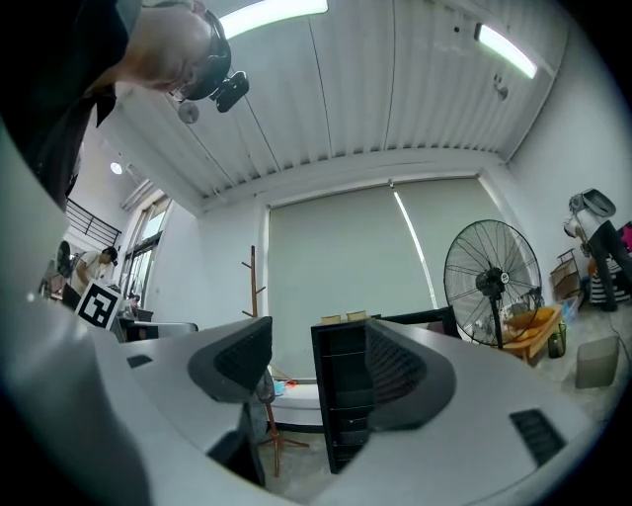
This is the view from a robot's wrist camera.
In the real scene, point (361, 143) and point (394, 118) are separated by 1.7 feet, point to point.
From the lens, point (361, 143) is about 5.3 feet away.
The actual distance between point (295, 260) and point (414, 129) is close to 7.3 feet.
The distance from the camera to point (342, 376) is 2.7 feet.
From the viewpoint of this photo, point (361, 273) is 4.8 feet away.
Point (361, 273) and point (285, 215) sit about 3.9 feet from each other.
